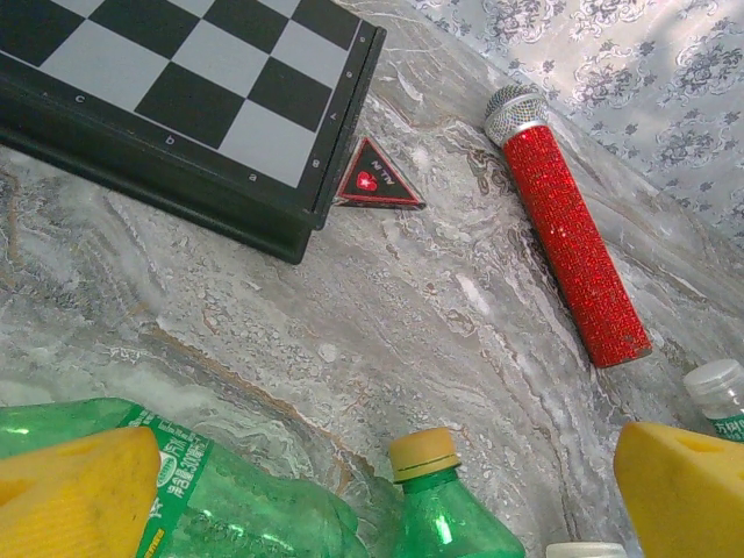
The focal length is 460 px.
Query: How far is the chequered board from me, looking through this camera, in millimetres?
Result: 223 mm
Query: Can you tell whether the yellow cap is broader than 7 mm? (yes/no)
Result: yes
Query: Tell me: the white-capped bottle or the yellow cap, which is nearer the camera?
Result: the yellow cap
